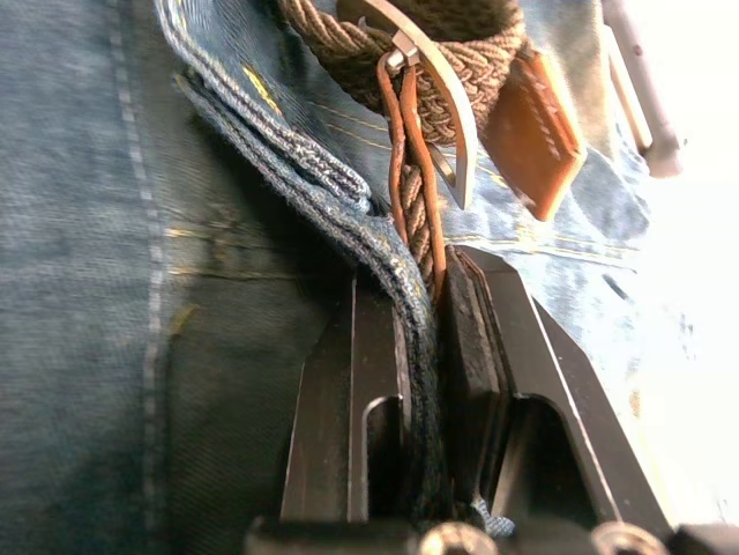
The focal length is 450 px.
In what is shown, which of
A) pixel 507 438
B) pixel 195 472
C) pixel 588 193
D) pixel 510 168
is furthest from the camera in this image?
pixel 588 193

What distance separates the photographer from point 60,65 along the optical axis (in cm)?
8.9

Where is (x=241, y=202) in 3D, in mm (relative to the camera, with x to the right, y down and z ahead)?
(-29, -16, 103)

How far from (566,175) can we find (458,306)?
0.054 m

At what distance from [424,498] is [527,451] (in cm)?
1.6

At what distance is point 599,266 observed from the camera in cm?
23.9

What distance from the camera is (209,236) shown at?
9.7 cm

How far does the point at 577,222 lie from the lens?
0.235 meters

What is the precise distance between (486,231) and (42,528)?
0.477 feet

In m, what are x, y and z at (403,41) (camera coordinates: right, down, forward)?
(0.006, -0.045, 0.088)

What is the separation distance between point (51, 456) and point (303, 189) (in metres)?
0.059

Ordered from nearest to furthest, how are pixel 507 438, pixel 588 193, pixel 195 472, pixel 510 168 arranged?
pixel 507 438 → pixel 195 472 → pixel 510 168 → pixel 588 193

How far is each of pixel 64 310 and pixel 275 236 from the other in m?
0.044

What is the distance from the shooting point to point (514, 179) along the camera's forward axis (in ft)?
0.374

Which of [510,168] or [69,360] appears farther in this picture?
[510,168]

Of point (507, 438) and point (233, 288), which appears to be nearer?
point (507, 438)

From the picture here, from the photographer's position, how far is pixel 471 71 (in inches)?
3.77

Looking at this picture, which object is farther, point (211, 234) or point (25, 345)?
point (211, 234)

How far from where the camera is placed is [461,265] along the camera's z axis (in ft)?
0.262

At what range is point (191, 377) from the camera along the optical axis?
8.7 cm

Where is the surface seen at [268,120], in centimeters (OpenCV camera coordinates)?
(-1.7, -2.6, 7.8)

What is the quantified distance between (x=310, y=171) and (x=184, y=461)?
0.187ft

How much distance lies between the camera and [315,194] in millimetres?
78
